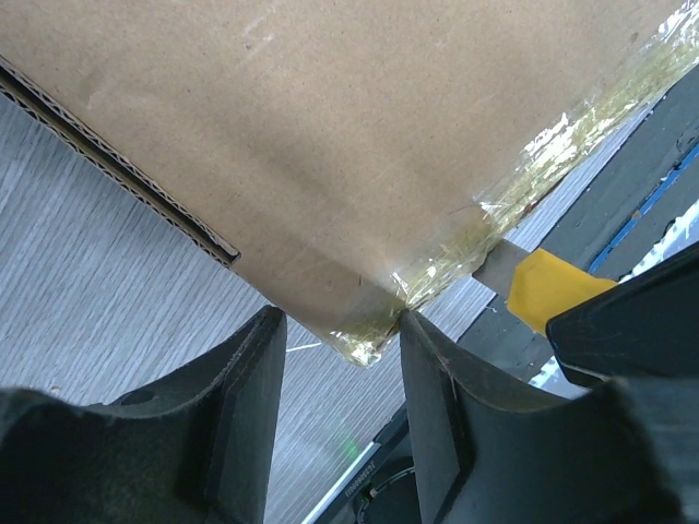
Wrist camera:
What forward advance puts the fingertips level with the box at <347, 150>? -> 0.007 meters
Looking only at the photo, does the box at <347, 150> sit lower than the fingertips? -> no
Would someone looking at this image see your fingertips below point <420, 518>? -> no
